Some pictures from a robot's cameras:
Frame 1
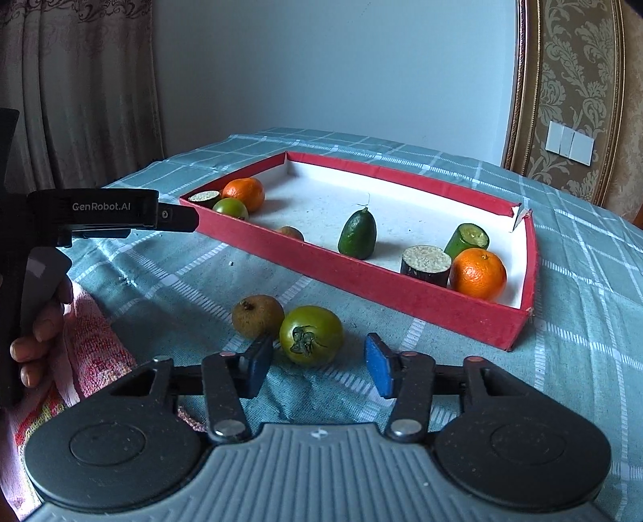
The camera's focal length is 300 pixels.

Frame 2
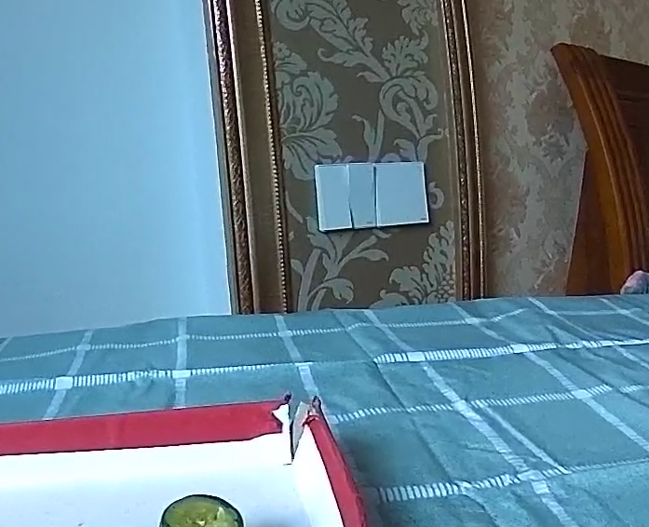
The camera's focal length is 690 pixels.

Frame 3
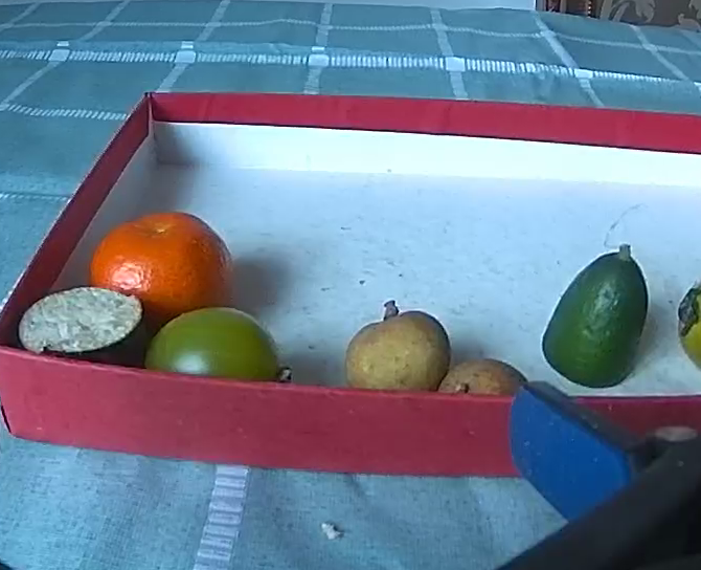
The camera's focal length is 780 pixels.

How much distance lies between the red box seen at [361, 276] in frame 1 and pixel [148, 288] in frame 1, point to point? 0.17m
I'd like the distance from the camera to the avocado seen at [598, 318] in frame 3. 0.22m
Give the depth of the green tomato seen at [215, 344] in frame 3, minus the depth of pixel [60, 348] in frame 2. -0.39m
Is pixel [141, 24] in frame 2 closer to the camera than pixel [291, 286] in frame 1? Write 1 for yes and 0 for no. 0
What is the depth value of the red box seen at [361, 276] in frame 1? 0.19m
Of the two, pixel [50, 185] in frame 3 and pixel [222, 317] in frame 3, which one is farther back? pixel [50, 185] in frame 3
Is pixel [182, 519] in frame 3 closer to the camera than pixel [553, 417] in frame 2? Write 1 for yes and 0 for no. 1
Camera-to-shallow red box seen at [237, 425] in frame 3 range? 0.19m
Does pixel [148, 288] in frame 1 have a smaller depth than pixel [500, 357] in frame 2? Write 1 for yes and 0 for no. 1
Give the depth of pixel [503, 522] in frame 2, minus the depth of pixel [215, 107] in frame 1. -0.64m
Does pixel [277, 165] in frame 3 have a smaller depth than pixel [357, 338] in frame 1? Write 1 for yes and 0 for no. 0
